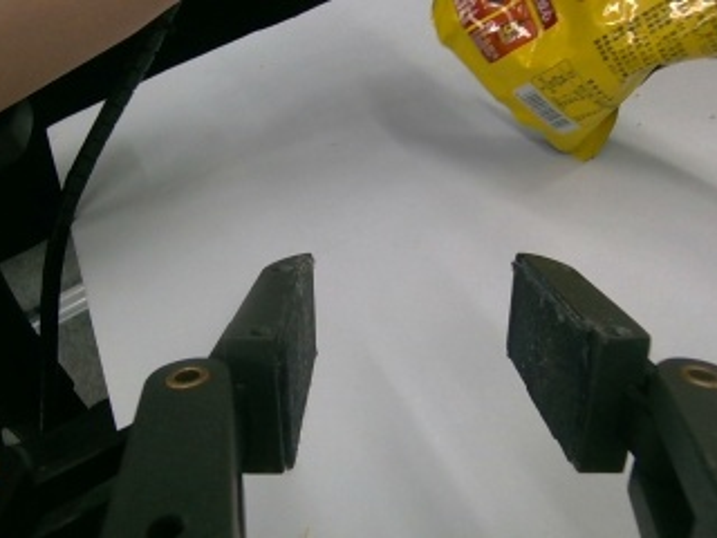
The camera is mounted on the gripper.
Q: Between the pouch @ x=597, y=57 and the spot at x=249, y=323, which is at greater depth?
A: The pouch @ x=597, y=57.
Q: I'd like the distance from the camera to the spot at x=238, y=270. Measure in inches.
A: Around 9.9 inches.
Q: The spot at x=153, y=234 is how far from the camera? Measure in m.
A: Around 0.282 metres.
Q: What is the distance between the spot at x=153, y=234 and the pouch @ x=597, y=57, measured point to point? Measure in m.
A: Around 0.242 metres.
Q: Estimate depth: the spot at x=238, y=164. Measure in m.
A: Around 0.305 metres.
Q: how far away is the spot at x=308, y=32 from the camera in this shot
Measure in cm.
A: Around 38.8 centimetres.
